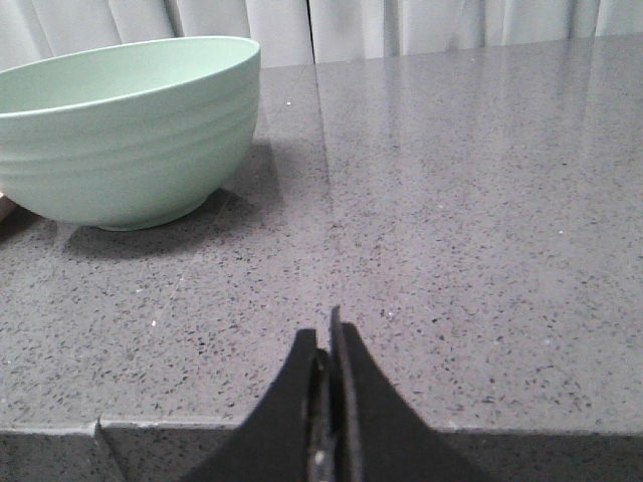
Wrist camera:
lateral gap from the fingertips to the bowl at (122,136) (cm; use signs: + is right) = -10.4
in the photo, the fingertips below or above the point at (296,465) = above
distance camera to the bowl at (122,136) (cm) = 25.3
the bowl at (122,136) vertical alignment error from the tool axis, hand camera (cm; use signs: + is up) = 2.6
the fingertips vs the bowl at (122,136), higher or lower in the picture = lower
